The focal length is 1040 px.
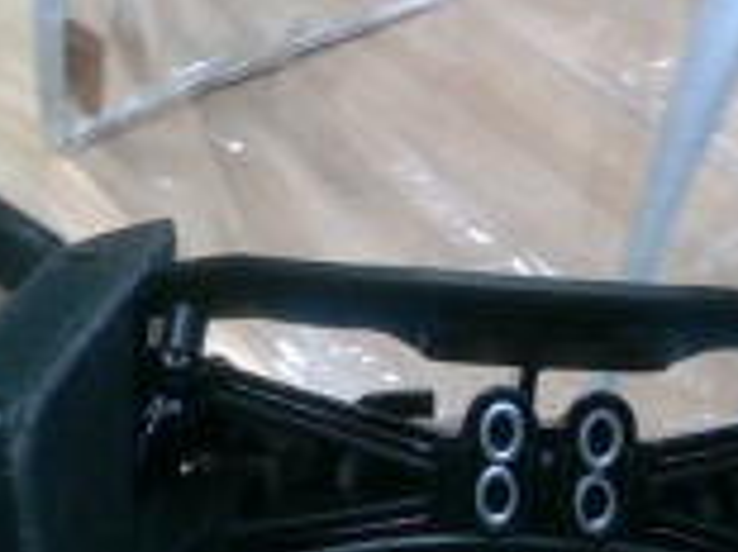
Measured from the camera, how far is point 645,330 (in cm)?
9.0

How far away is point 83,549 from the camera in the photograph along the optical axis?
8.0 centimetres

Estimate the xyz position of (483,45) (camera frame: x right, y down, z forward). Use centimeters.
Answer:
(5.1, -10.1, 44.9)

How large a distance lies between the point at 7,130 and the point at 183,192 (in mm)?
76

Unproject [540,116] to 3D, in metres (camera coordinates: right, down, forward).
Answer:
(0.069, -0.064, 0.411)

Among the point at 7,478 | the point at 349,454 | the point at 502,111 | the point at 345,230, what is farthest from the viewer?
the point at 502,111

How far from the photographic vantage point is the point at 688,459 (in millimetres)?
89

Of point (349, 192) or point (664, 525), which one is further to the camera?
point (349, 192)

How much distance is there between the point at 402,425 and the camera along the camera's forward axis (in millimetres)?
90

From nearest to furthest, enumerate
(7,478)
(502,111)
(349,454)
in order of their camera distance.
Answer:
1. (7,478)
2. (349,454)
3. (502,111)

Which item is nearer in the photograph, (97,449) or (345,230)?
(97,449)

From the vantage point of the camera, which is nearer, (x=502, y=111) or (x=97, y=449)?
(x=97, y=449)

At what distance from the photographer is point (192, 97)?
41.1cm

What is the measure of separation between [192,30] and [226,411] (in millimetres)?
374

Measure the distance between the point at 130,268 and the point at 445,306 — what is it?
1.09 inches

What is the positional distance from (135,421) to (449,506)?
0.03 metres

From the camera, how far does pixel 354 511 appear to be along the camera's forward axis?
0.285 ft

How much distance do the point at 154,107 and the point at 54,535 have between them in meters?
0.34

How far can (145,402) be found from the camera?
94 millimetres

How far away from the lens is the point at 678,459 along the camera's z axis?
8.9 centimetres

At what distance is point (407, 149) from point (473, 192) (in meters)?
0.03

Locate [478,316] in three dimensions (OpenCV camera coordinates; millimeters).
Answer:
(10, 3, 91)

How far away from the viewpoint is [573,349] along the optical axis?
9.1 cm
